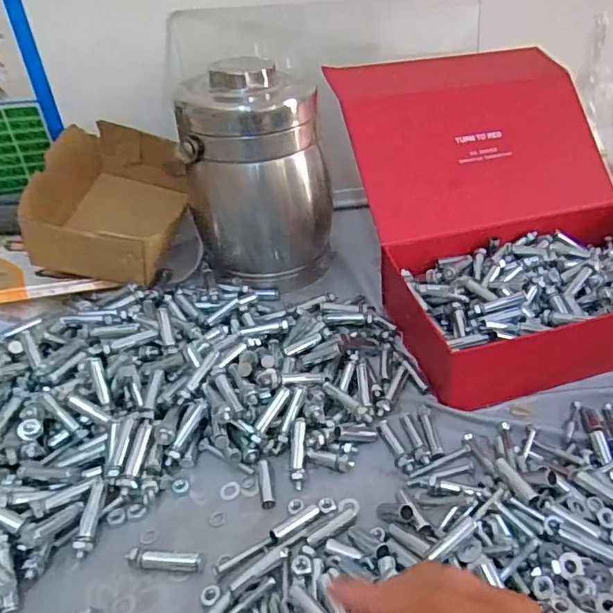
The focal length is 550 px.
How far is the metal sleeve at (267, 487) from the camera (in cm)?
43.1
